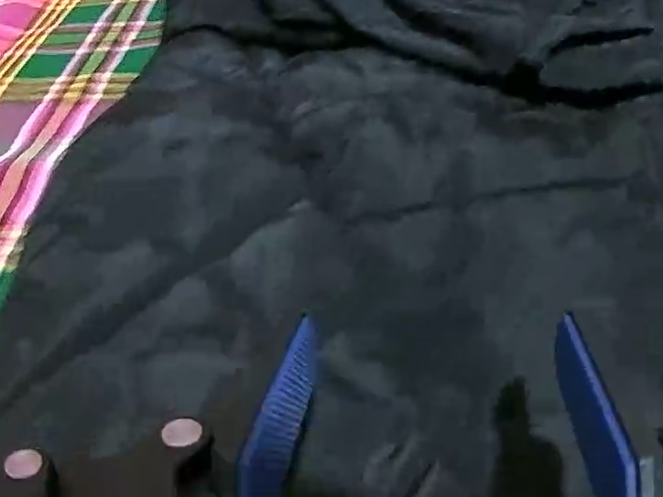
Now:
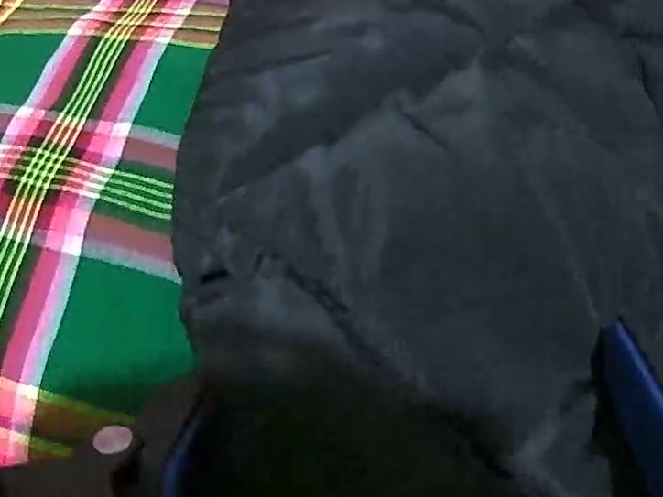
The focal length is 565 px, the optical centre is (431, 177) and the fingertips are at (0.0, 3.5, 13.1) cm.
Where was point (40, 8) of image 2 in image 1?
out of view
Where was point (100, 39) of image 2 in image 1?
out of view
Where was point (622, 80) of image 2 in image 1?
[335, 272]
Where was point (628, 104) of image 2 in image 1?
[334, 301]
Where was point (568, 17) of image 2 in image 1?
[297, 211]
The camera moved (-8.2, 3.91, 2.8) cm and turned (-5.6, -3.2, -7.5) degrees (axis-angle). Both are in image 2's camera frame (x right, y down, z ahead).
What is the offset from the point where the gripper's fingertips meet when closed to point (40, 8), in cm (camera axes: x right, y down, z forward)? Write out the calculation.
Match in image 1: out of view, so can't triangulate
Depth ≈ 16.4 cm
Right of the camera ≈ -14.3 cm
Down from the camera ≈ -6.2 cm
From the fingertips = (right, down, depth) − fingertips = (-14.3, -6.2, 16.4) − (0.0, 3.5, 13.1) = (-14.3, -9.7, 3.3) cm
Would closing now pinch that exact spot? no
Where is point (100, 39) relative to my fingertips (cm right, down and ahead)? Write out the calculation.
Match in image 1: out of view, so can't triangulate
Depth ≈ 15.6 cm
Right of the camera ≈ -10.7 cm
Down from the camera ≈ -4.4 cm
From the fingertips = (right, down, depth) − fingertips = (-10.7, -4.4, 15.6) − (0.0, 3.5, 13.1) = (-10.7, -7.9, 2.5) cm
Would closing now pinch that exact spot? no
